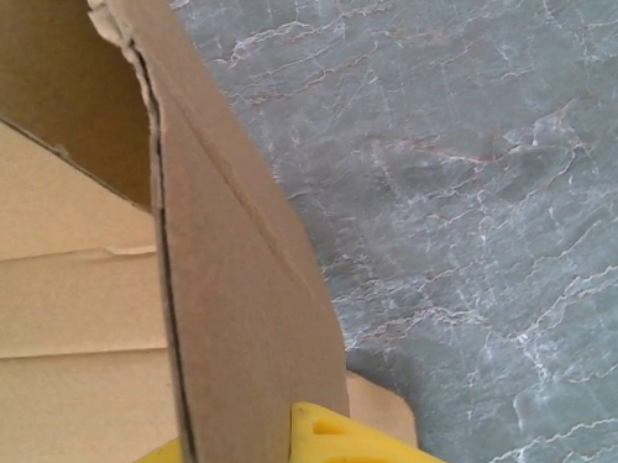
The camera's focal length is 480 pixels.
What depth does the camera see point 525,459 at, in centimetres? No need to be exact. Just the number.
18
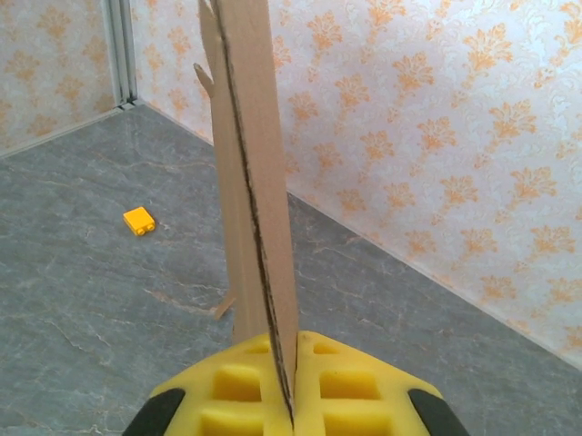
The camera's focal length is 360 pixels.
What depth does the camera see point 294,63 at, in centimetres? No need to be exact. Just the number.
57
